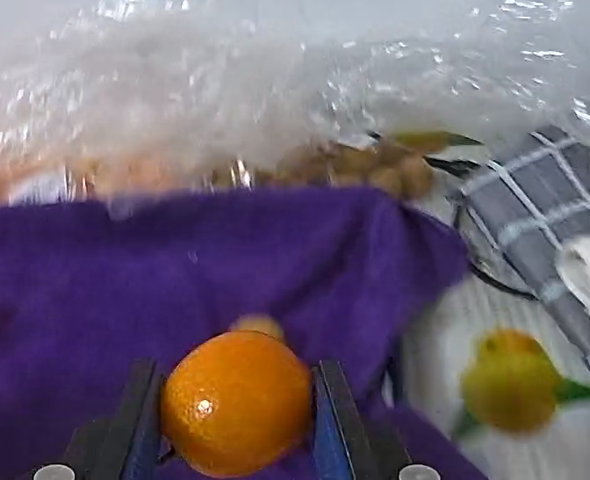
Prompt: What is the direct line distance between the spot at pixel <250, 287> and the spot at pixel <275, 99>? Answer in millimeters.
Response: 113 millimetres

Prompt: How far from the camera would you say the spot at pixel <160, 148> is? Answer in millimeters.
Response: 338 millimetres

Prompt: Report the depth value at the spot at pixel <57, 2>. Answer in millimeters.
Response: 364 millimetres

